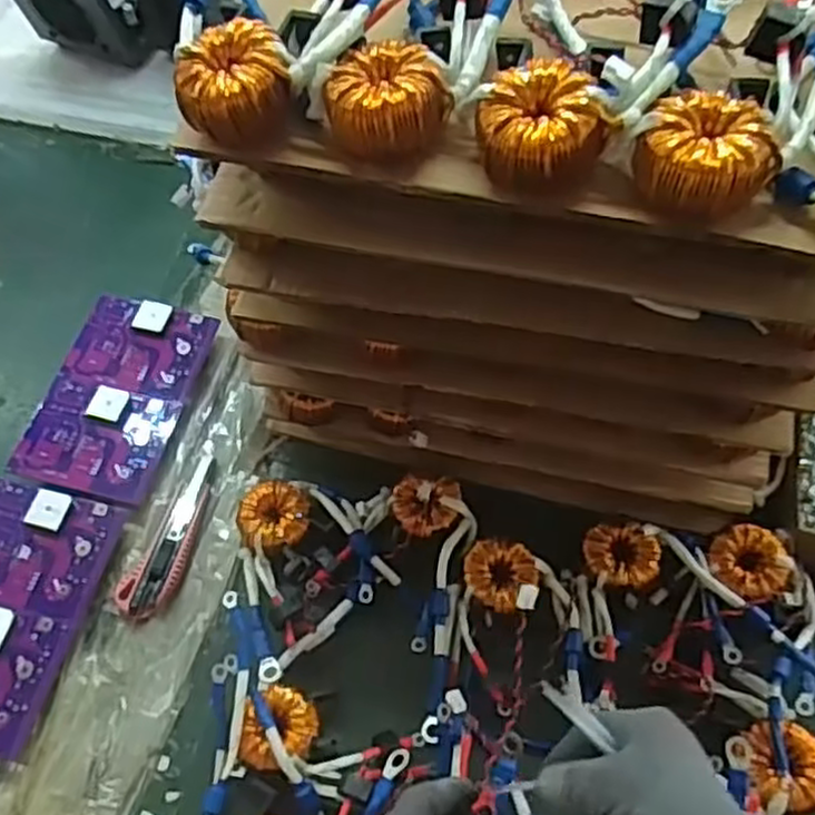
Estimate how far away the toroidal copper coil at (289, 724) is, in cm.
58.0
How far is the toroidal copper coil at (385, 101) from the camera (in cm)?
41.7
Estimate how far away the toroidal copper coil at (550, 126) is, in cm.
39.7
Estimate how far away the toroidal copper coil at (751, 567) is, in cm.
61.9
